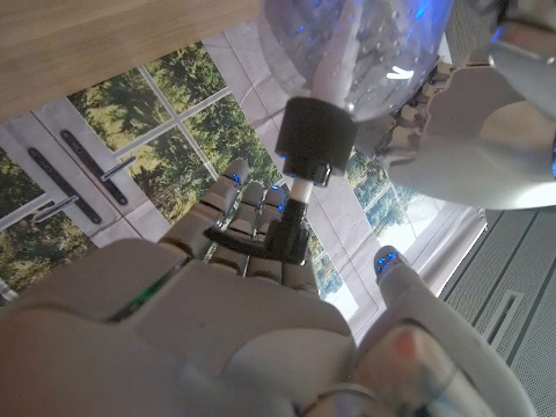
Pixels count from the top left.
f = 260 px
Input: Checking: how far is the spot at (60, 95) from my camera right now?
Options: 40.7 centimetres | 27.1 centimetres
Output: 40.7 centimetres
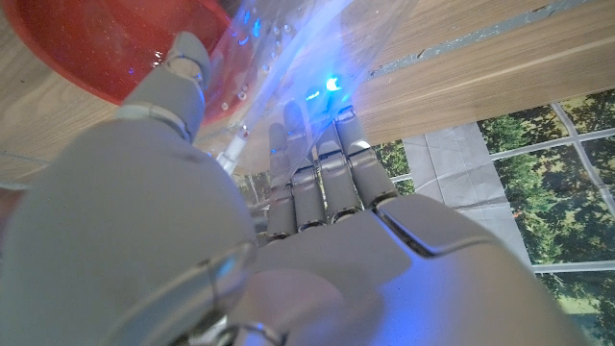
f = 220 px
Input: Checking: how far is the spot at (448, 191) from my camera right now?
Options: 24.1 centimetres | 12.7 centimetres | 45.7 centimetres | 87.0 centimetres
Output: 45.7 centimetres
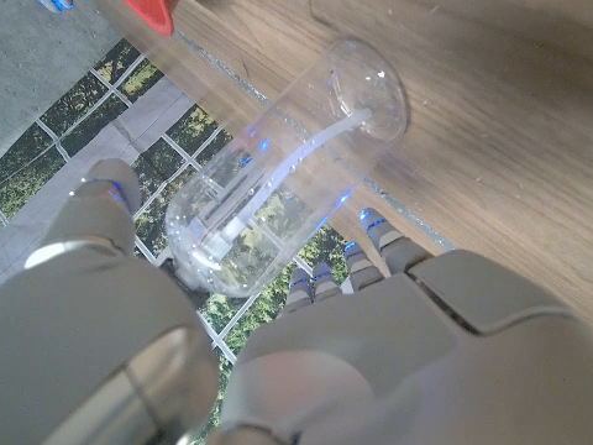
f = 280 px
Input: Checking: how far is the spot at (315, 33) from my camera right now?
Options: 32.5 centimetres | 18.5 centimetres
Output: 18.5 centimetres
